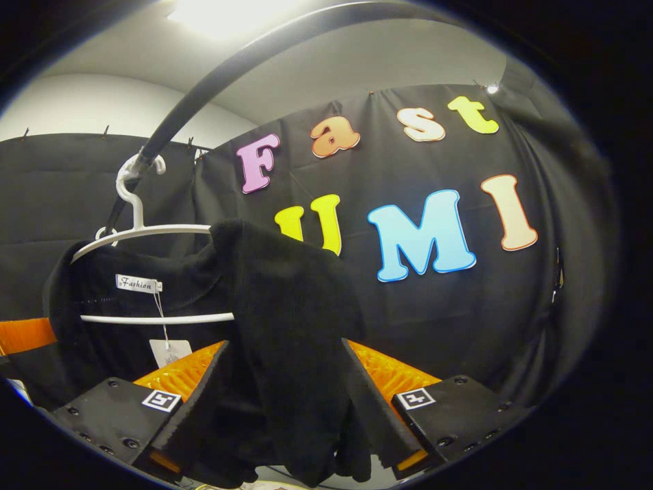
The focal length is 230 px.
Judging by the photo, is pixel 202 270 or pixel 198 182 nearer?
pixel 202 270

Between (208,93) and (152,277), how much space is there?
21.4cm

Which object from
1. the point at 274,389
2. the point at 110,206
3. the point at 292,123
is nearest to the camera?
the point at 274,389

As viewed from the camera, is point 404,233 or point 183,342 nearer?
point 183,342

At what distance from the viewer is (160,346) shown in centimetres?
16.9

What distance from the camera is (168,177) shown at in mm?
1051

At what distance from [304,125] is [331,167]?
0.34 metres

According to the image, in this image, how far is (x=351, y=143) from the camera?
3.114 feet

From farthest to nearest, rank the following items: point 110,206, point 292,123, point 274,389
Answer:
point 292,123 → point 110,206 → point 274,389

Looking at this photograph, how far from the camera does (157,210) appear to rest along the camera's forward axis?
37.94 inches

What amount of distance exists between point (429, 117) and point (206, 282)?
3.725 ft

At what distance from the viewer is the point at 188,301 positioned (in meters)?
0.19

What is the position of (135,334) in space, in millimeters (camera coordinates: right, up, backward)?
(-212, -119, -161)

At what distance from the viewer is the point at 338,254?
3.186 ft

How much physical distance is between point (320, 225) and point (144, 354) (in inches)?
35.59

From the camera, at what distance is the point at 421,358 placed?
0.77 meters

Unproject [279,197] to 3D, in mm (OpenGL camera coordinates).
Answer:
(-234, 281, -1089)

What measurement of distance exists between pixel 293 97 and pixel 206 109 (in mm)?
1141

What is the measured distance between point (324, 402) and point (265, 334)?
0.392ft

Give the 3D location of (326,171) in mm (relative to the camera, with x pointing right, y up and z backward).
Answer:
(11, 397, -997)

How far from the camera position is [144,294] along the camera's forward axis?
0.17m

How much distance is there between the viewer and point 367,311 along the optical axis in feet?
2.93

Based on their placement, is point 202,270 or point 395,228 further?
point 395,228
